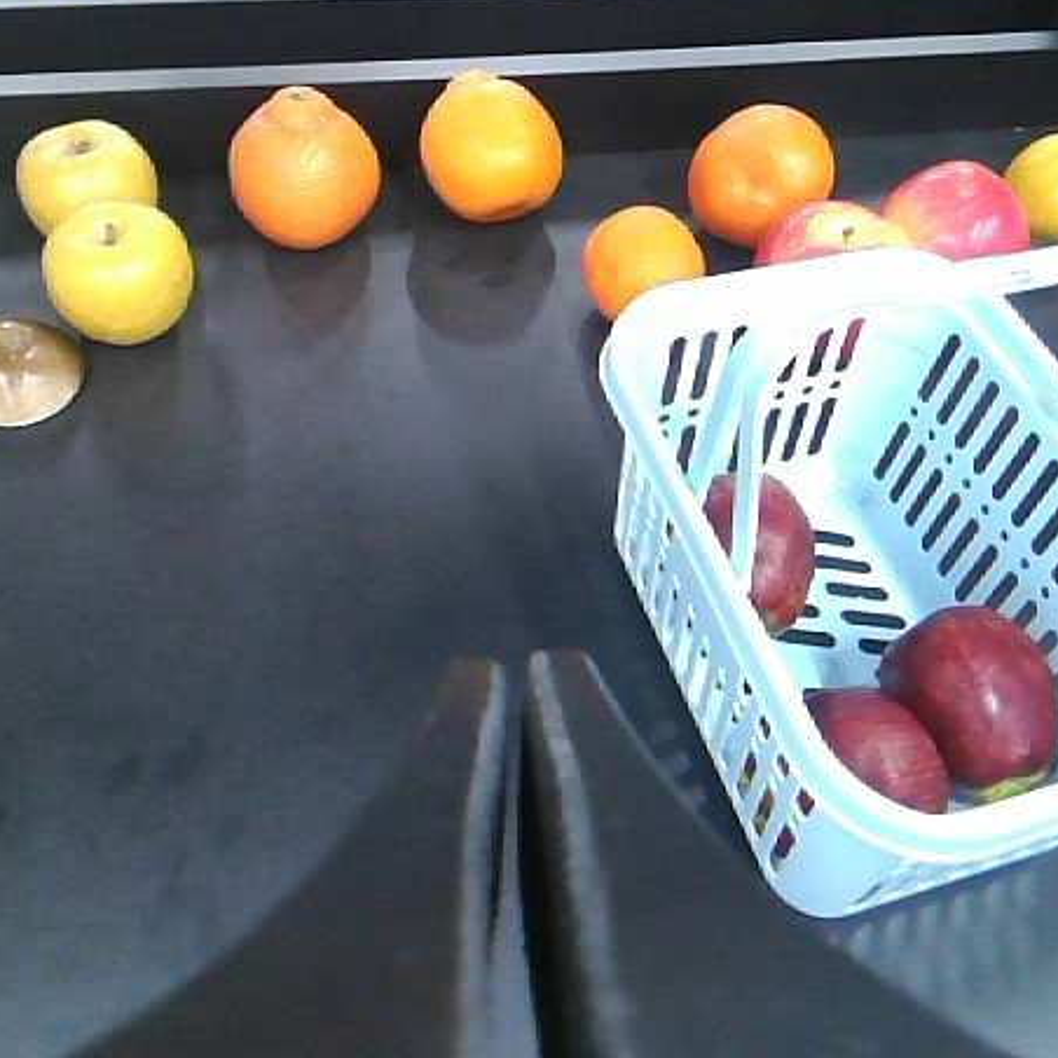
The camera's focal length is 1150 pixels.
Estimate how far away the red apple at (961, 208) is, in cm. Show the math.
Actual size ≈ 7.4 cm
Edges: (889, 219), (1018, 200)
Size in the image = √((1018 - 889)² + (219 - 200)²) = 130 px
Depth = focal length · actual size / size in the image = 1150 · 7.4 / 130 = 65.5 cm
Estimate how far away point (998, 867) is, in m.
0.51
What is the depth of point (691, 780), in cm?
52.2
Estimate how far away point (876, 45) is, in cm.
82.8
